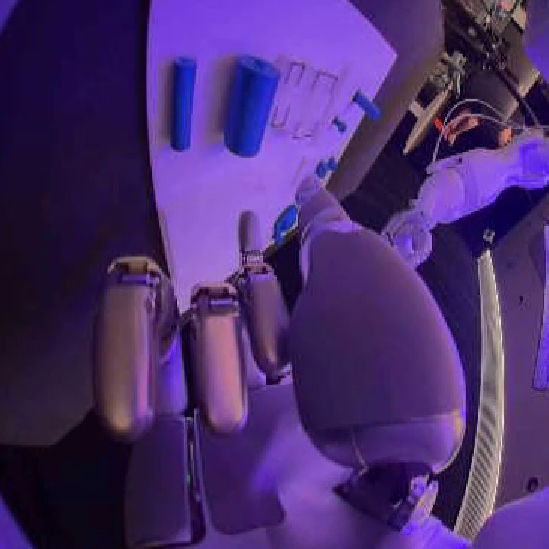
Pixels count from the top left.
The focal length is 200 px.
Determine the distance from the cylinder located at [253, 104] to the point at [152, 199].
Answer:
approximately 10.6 centimetres
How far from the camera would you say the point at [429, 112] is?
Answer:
approximately 104.2 centimetres
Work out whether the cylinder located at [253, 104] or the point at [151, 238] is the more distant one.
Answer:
the point at [151, 238]
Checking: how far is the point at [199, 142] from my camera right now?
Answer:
approximately 14.8 centimetres
